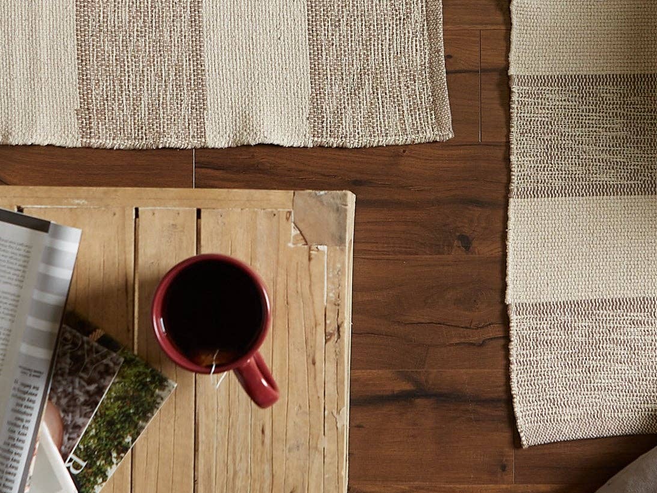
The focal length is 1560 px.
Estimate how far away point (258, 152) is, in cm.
155.7
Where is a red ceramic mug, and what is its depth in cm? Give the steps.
Position in the image: (216, 321)
Edges: (178, 263), (272, 404)
Apparent span = sqrt((272 - 178)**2 + (404 - 263)**2) = 169 px
Real span ~ 13.3 cm
Distance = focal length * real span / apparent span = 1560 * 13.3 / 169 = 122.8 cm
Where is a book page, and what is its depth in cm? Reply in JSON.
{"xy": [26, 387], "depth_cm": 127.3}
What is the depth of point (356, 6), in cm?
156.8
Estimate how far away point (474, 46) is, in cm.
158.8
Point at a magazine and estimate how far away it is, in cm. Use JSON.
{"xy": [85, 469], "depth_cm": 128.0}
